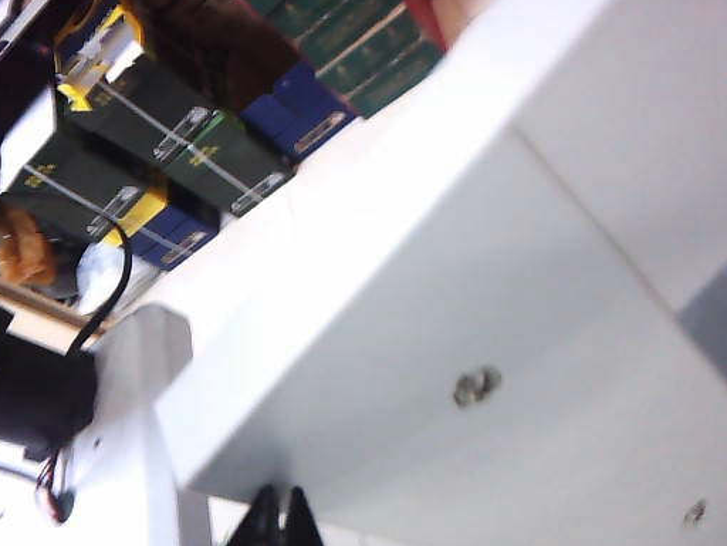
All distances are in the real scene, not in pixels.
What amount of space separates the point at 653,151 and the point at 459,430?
51 millimetres

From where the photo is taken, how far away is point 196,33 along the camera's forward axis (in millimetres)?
1580

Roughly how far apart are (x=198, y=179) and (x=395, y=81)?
548 mm

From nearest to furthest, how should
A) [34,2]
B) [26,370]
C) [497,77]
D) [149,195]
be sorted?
1. [497,77]
2. [26,370]
3. [34,2]
4. [149,195]

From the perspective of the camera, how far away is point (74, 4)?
1.468m

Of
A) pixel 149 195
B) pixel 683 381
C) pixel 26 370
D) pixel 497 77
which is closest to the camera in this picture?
pixel 497 77

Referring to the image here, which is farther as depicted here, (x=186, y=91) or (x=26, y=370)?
(x=186, y=91)

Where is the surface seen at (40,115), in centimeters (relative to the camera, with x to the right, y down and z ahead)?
(-77.3, -37.5, 151.3)

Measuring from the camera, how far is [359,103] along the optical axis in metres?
1.503

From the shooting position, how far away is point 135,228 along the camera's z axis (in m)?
1.653

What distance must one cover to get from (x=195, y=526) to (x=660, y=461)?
0.234 meters

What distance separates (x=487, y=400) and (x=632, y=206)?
0.037m

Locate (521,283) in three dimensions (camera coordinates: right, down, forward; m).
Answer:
(0.022, 0.001, 0.090)

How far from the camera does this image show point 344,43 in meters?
1.381

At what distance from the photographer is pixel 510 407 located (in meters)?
0.108

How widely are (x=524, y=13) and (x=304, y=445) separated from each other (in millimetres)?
64

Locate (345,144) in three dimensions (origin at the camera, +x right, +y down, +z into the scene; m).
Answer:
(-0.042, -0.305, 1.520)

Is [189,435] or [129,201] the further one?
[129,201]

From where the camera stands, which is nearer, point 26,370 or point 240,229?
point 26,370

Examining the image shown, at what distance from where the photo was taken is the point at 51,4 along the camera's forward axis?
1434 mm

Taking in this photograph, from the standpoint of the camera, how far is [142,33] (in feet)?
4.467

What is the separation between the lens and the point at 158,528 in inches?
11.76

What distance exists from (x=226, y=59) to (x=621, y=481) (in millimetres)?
1668
